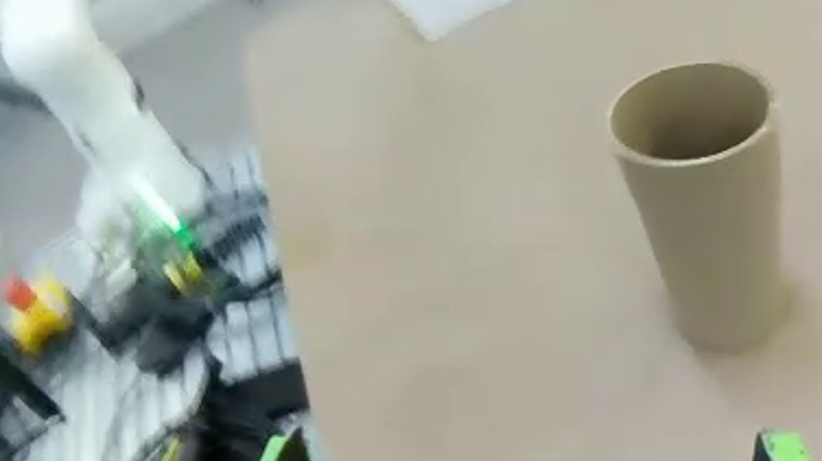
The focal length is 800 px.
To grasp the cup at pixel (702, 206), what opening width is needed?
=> About 0.073 meters across.
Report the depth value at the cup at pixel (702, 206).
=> The cup at pixel (702, 206) sits about 0.373 meters away.
